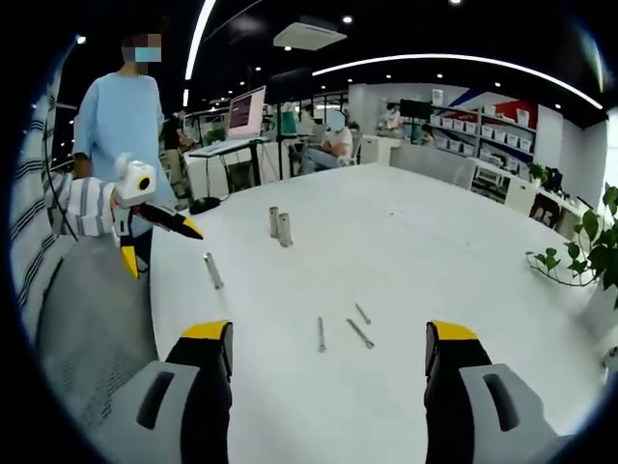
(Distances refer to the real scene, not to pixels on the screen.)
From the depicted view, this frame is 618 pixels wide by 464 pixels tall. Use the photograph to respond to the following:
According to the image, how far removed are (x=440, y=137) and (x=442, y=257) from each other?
5195 mm

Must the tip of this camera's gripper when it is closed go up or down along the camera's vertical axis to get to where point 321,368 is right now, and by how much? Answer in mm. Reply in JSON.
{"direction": "down", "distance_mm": 87}

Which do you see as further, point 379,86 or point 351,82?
point 351,82

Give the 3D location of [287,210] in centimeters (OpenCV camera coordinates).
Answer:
(-9.0, -6.6, 55.0)

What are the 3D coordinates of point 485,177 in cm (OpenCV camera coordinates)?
(336.9, -115.8, 300.1)

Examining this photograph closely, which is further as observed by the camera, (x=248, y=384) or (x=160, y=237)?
(x=160, y=237)

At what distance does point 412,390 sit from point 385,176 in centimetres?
86.5

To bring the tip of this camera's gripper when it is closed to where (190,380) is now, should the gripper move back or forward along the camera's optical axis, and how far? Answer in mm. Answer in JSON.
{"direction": "back", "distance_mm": 76}

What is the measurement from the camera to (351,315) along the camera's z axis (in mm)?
255

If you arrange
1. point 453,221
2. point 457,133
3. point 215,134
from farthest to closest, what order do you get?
point 457,133
point 215,134
point 453,221

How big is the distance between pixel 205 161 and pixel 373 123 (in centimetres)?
508.2

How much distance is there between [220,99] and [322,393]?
6.663 meters

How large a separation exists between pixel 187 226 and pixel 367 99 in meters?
6.457

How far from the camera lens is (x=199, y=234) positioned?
29.7 centimetres

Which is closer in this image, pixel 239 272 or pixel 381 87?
pixel 239 272

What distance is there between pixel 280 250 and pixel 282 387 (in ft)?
0.839

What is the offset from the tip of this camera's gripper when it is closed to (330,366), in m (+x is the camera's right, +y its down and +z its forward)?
(0.008, 0.085, 0.065)

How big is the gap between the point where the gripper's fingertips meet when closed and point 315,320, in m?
0.134

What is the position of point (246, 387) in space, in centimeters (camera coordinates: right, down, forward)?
(-7.9, 16.5, 16.3)

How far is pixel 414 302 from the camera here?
0.267m

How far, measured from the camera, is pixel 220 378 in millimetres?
63

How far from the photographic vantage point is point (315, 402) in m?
0.153

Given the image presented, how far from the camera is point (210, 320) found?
9.31 inches

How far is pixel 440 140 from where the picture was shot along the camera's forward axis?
4036 millimetres

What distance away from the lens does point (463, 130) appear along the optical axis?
346.0 centimetres

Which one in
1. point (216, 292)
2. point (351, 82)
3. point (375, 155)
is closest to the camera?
point (216, 292)

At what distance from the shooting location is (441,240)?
41.1cm
